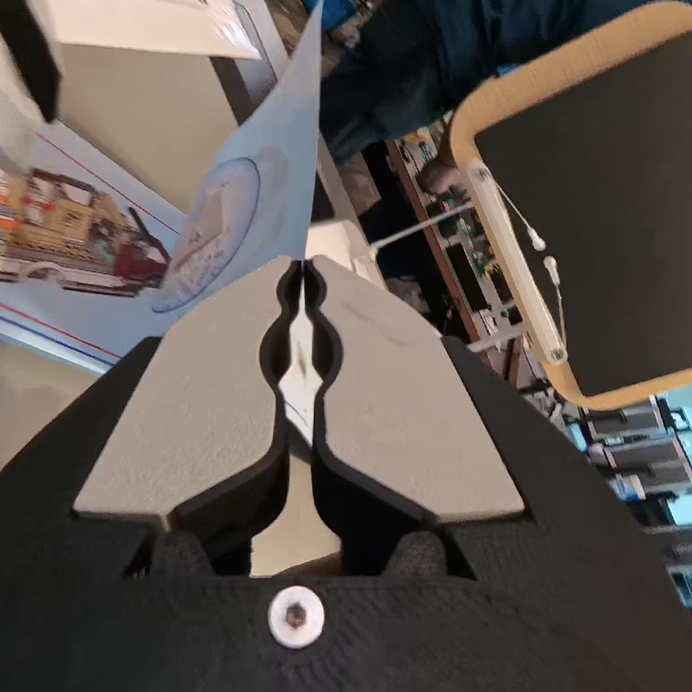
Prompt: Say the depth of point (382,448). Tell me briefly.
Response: Roughly 7.6 cm.

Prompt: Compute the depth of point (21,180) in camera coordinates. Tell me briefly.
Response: It's roughly 20.4 cm from the lens.

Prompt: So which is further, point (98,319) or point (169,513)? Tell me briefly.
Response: Point (98,319), by depth.

